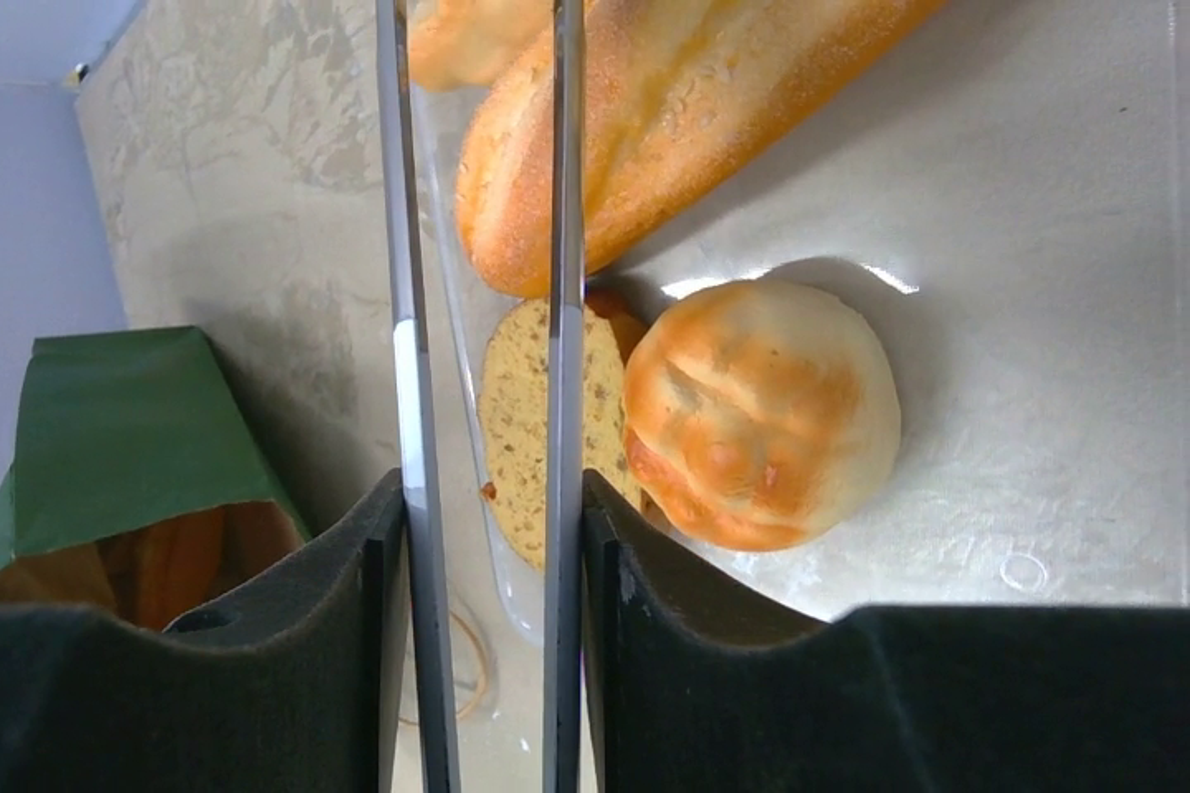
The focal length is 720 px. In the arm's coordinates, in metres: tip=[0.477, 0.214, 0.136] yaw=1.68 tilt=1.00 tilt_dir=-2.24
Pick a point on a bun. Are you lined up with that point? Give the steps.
Bun: pixel (764, 420)
Where the gripper would land if lowered vertically: (684, 418)
Offset right in the image ≈ 0.022 m
Offset up in the image ≈ 0.004 m
Image right, in the arm's axes = (cos(yaw), sin(yaw)) = (cos(1.68), sin(1.68)) = (-0.109, 0.994)
Image up, in the arm's axes = (-sin(yaw), cos(yaw)) = (-0.994, -0.109)
Move = offset right * image right + offset up * image up = 0.022 * (-0.109, 0.994) + 0.004 * (-0.994, -0.109) = (-0.006, 0.021) m
Target = tip + move = (0.477, 0.214) + (-0.006, 0.021) = (0.471, 0.235) m
Length of the move = sqrt((-0.006)^2 + 0.021^2) = 0.022 m
Lined up (within 0.02 m)? 0.022 >= 0.02, so no
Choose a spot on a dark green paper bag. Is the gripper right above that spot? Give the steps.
Dark green paper bag: pixel (141, 512)
Where the gripper would land if lowered vertically: (684, 418)
Offset right in the image ≈ -0.239 m
Offset up in the image ≈ -0.081 m
Image right, in the arm's axes = (cos(yaw), sin(yaw)) = (cos(1.68), sin(1.68)) = (-0.109, 0.994)
Image up, in the arm's axes = (-sin(yaw), cos(yaw)) = (-0.994, -0.109)
Move = offset right * image right + offset up * image up = -0.239 * (-0.109, 0.994) + (-0.081) * (-0.994, -0.109) = (0.107, -0.229) m
Target = tip + move = (0.477, 0.214) + (0.107, -0.229) = (0.584, -0.015) m
Length of the move = sqrt(0.107^2 + (-0.229)^2) = 0.253 m
Lined up (within 0.02 m)? 0.253 >= 0.02, so no
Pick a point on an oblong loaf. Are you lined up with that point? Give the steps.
Oblong loaf: pixel (709, 70)
Where the gripper would land if lowered vertically: (684, 418)
Offset right in the image ≈ 0.005 m
Offset up in the image ≈ 0.087 m
Image right, in the arm's axes = (cos(yaw), sin(yaw)) = (cos(1.68), sin(1.68)) = (-0.109, 0.994)
Image up, in the arm's axes = (-sin(yaw), cos(yaw)) = (-0.994, -0.109)
Move = offset right * image right + offset up * image up = 0.005 * (-0.109, 0.994) + 0.087 * (-0.994, -0.109) = (-0.087, -0.005) m
Target = tip + move = (0.477, 0.214) + (-0.087, -0.005) = (0.390, 0.209) m
Length of the move = sqrt((-0.087)^2 + (-0.005)^2) = 0.087 m
Lined up (within 0.02 m)? 0.087 >= 0.02, so no
